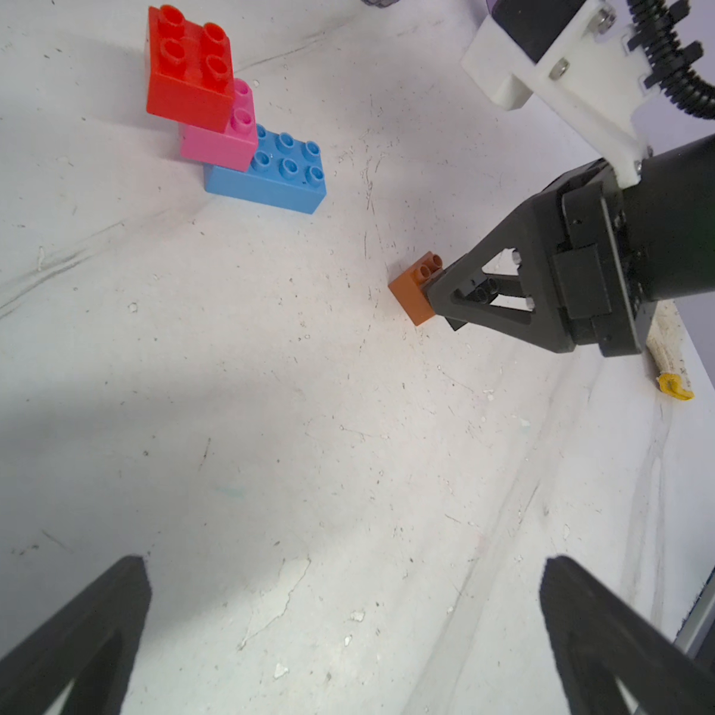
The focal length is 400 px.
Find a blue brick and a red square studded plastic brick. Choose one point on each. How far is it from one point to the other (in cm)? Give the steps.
Blue brick: pixel (282, 180), depth ≈ 21.6 cm
Red square studded plastic brick: pixel (190, 58), depth ≈ 16.0 cm
Offset in the image plane ≈ 3.5 cm
Depth offset = 21.6 − 16.0 = 5.6 cm
Distance = √(offset in the image plane² + depth offset²) = √(3.5² + 5.6²) = 6.6 cm
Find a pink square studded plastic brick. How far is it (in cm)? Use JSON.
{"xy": [226, 147], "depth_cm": 18.6}
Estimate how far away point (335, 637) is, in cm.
17.7
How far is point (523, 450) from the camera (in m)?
0.281
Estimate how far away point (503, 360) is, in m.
0.300
